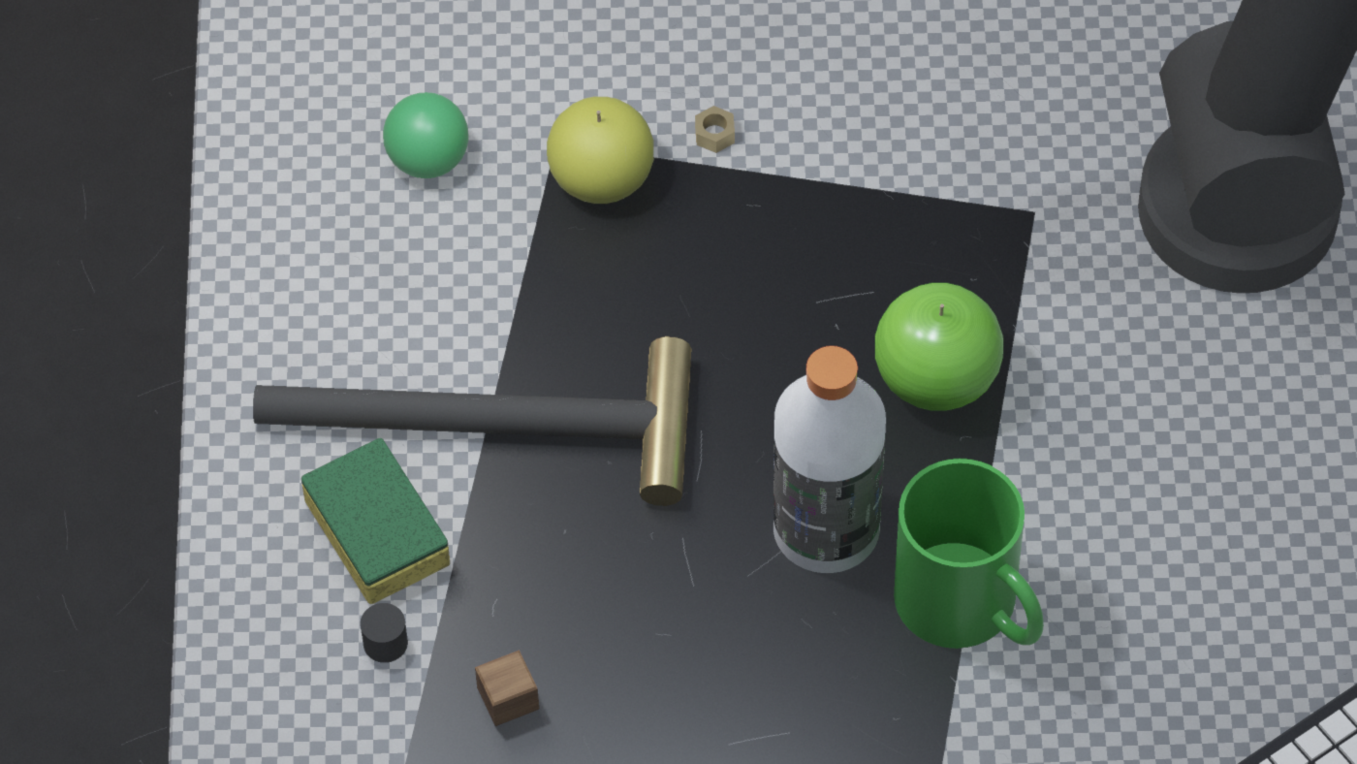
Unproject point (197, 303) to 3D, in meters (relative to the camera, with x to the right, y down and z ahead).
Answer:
(-0.314, -0.051, 2.830)

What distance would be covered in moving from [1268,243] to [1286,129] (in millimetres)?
105

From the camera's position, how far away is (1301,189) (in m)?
2.745

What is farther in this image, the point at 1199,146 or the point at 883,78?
the point at 883,78

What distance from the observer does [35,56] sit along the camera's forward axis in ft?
12.826

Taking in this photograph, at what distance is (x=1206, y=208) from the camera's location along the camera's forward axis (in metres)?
2.750

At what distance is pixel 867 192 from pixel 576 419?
0.883 feet

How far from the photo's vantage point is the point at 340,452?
276.8cm

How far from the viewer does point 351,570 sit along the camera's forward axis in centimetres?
270.8

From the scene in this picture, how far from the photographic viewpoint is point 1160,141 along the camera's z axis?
112.09 inches

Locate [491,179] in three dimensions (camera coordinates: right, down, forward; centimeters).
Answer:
(-12.4, -13.4, 288.0)

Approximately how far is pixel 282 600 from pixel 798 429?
1.161 feet

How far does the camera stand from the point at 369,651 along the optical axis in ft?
8.791

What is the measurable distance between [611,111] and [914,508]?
358 millimetres

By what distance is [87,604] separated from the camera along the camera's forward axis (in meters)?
3.607

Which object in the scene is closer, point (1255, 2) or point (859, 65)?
point (1255, 2)

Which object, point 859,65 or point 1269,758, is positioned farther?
point 859,65
